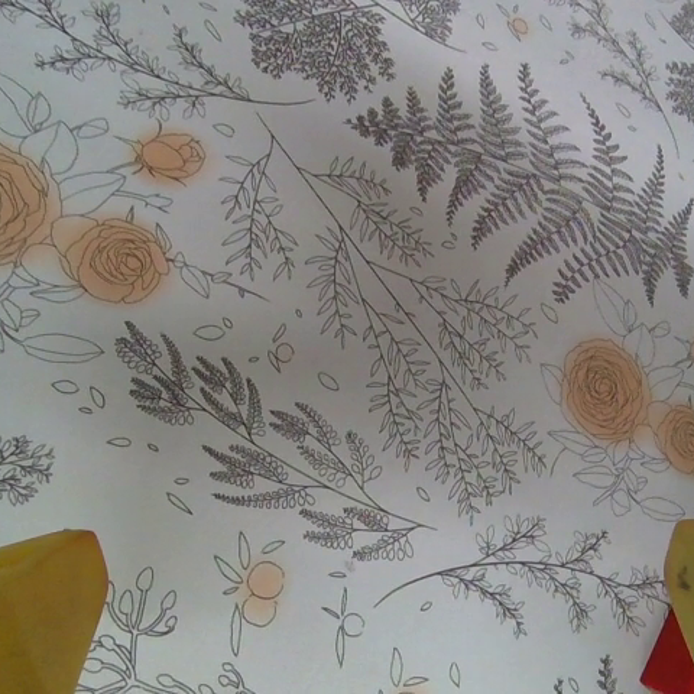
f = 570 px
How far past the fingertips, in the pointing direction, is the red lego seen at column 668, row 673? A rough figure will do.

5 cm

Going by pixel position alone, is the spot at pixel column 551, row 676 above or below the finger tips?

Below

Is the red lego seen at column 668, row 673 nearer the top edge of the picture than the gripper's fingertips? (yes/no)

No

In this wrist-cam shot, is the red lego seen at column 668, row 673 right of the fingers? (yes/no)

Yes

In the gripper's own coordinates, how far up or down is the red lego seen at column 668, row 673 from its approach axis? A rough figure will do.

11 cm down

